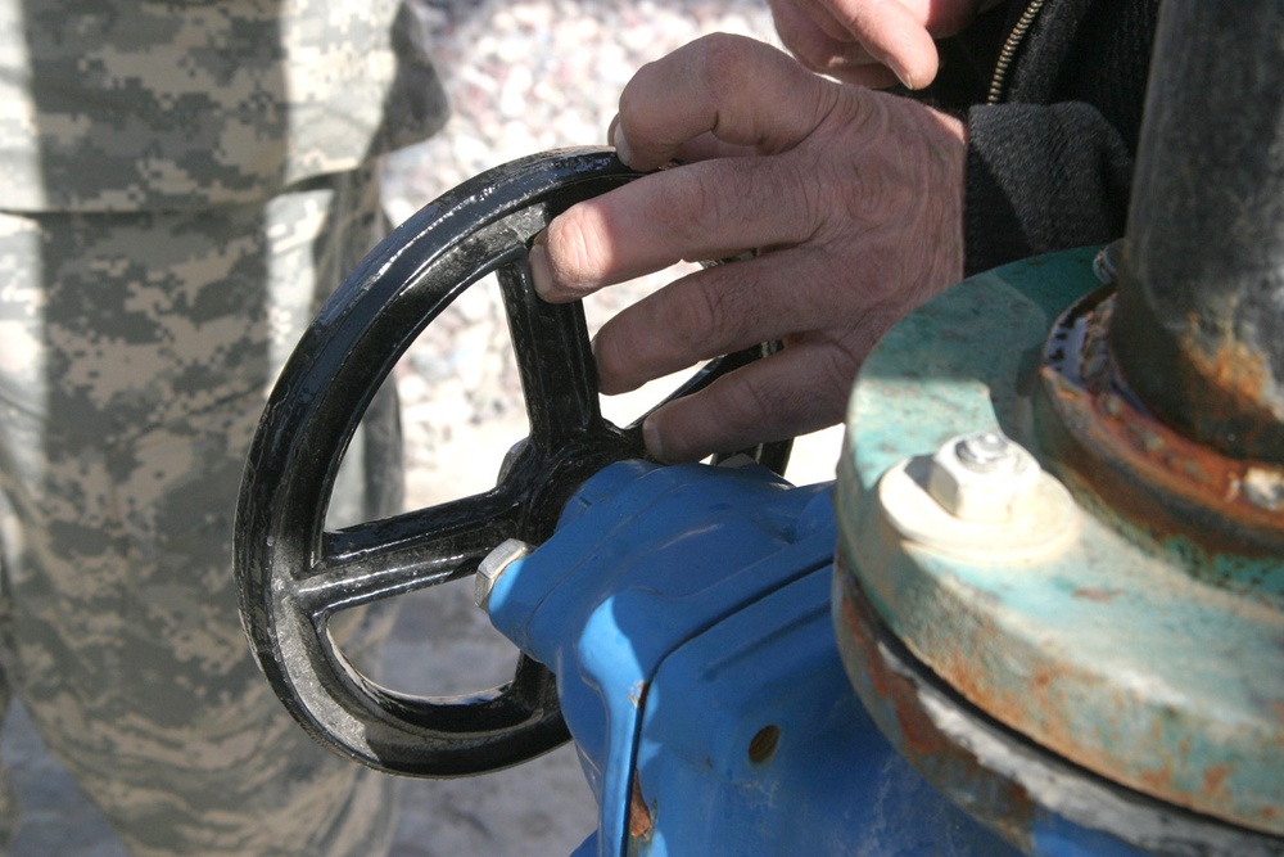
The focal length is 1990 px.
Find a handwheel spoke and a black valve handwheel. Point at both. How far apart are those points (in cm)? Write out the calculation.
Handwheel spoke: pixel (406, 553), depth ≈ 74.7 cm
Black valve handwheel: pixel (432, 535), depth ≈ 74.4 cm
Gap across the image ≈ 1.2 cm
Depth gap = 74.7 - 74.4 = 0.3 cm
Distance = sqrt(gap across the image^2 + depth gap^2) = sqrt(1.2^2 + 0.3^2) = 1.2 cm
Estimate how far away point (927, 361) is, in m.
0.54
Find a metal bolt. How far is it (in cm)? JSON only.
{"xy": [982, 477], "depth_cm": 48.4}
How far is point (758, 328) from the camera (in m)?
0.78
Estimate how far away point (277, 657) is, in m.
0.71
